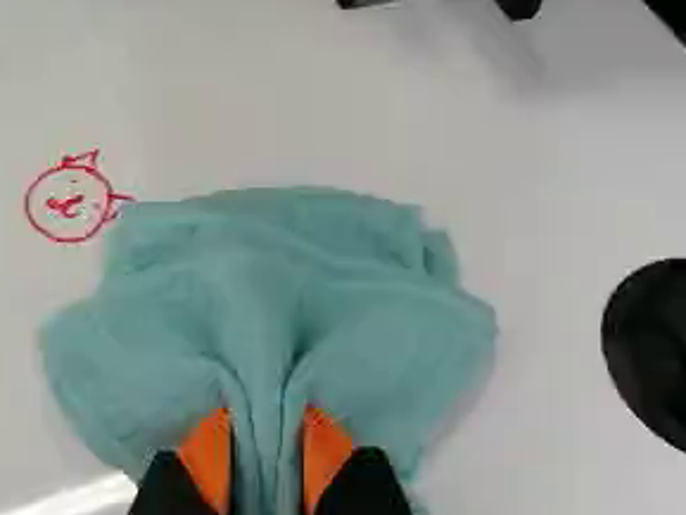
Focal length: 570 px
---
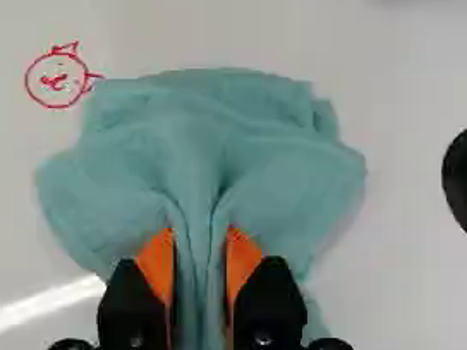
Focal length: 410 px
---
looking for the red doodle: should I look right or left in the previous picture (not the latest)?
left

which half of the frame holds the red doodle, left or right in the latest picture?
left

